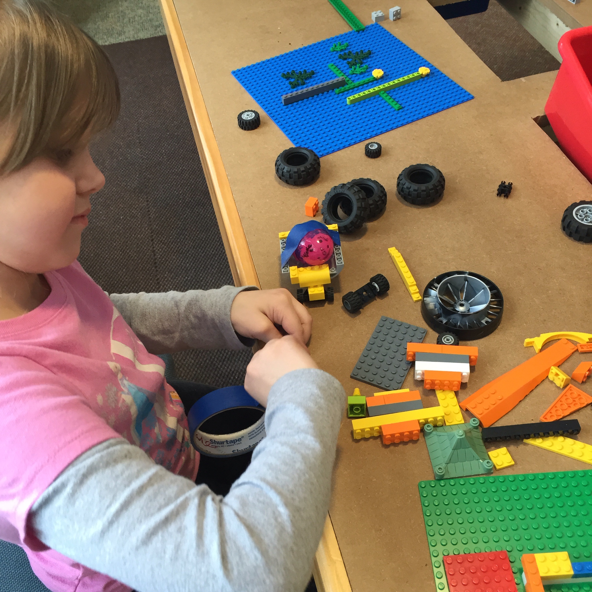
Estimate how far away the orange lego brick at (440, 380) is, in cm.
61.7
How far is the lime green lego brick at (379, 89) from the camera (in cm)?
100.0
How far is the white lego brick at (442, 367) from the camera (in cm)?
62.1
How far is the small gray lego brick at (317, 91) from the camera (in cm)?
101.1
